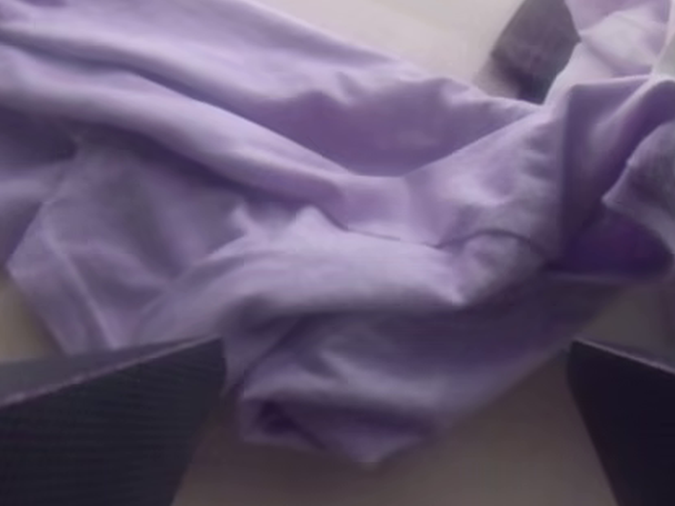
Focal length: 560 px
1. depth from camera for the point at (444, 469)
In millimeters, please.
About 226 millimeters.
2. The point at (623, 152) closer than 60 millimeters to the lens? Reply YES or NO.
NO.
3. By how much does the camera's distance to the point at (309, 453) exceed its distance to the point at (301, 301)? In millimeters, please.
About 73 millimeters.
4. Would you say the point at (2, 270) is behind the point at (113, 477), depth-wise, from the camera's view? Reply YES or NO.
YES.
